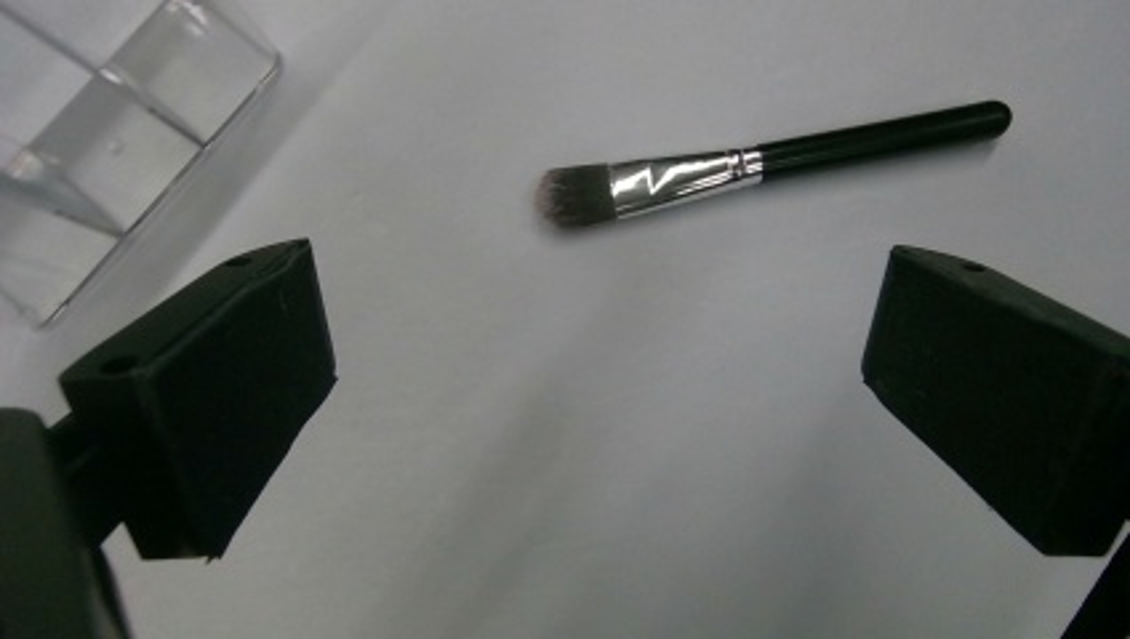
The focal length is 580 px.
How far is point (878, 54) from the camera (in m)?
0.189
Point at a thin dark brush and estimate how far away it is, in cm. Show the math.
Location: (574, 190)
Opposite edges: (536, 203), (607, 191)
Size in the image = sqrt((607 - 536)^2 + (203 - 191)^2) = 72 px
True size ≈ 2.3 cm
Distance from the camera = focal length * true size / size in the image = 580 * 2.3 / 72 = 18.5 cm
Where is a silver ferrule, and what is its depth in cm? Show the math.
Location: (656, 182)
Opposite edges: (615, 191), (760, 167)
Size in the image = sqrt((760 - 615)^2 + (191 - 167)^2) = 147 px
True size ≈ 4.6 cm
Distance from the camera = focal length * true size / size in the image = 580 * 4.6 / 147 = 18.1 cm
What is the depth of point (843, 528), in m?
0.163
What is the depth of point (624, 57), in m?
0.198
